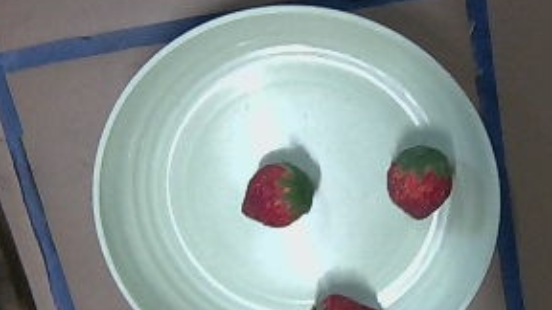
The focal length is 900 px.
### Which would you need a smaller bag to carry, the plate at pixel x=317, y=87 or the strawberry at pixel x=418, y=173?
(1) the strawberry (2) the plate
(1) the strawberry

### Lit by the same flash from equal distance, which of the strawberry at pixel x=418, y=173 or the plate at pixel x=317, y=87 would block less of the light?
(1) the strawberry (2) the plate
(1) the strawberry

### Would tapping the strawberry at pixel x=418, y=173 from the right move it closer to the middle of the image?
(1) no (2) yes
(2) yes

